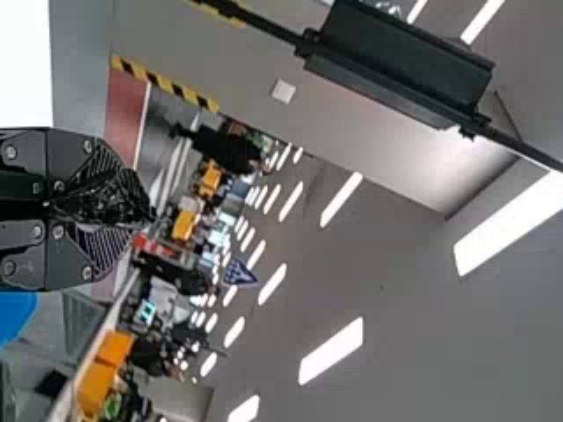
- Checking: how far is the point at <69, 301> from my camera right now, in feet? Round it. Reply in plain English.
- Maybe 7 feet.
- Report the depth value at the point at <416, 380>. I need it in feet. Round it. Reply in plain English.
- Its depth is about 8 feet.
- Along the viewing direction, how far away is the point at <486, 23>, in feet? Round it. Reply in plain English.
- The point at <486, 23> sits about 12 feet away.
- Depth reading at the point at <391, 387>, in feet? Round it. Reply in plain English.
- It's roughly 9 feet from the lens.
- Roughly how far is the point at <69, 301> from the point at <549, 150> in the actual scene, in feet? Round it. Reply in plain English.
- Somewhere around 10 feet.
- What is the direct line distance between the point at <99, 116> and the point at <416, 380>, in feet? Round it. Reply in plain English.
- Around 9 feet, point to point.
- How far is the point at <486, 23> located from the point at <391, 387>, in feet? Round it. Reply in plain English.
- ~11 feet
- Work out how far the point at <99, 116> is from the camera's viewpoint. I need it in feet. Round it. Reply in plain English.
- Somewhere near 9 feet.
